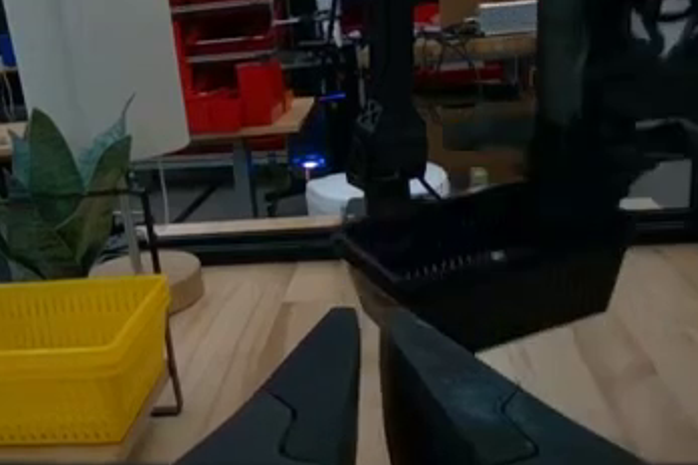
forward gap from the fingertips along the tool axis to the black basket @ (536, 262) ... 10.3 inches
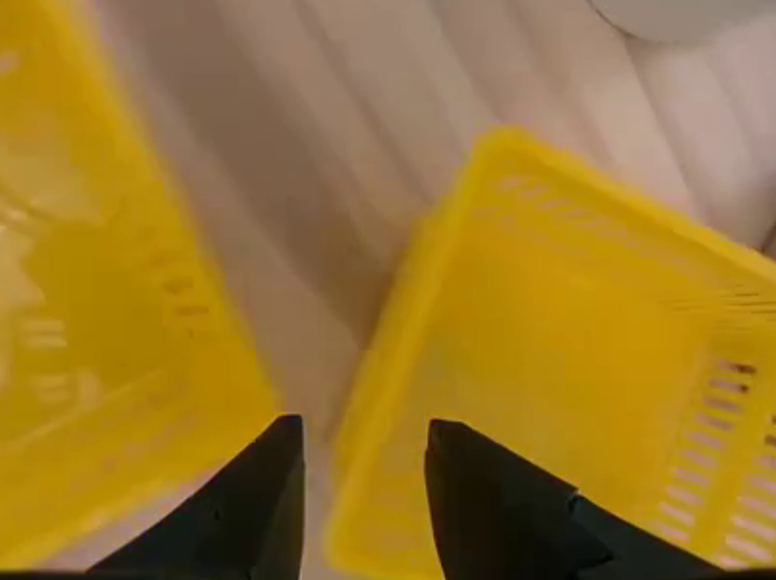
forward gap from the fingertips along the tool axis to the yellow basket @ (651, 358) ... 4.6 inches
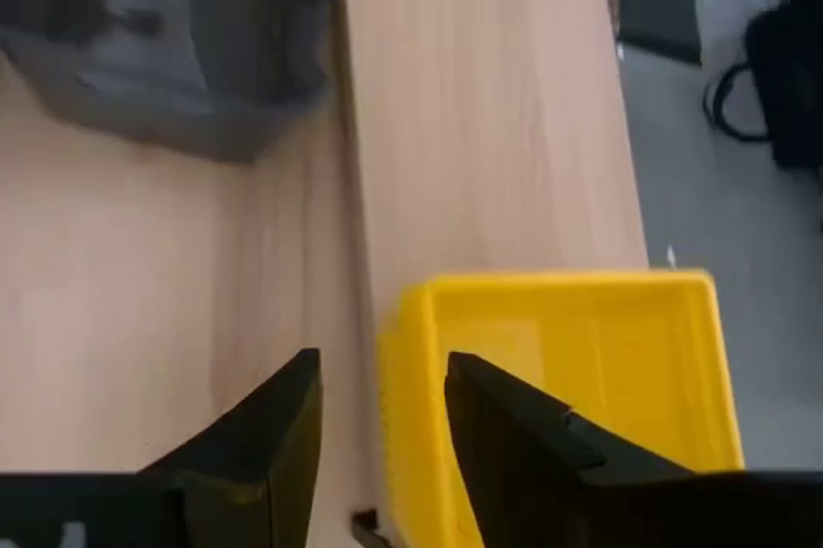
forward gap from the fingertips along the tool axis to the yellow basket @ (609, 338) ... 5.1 inches
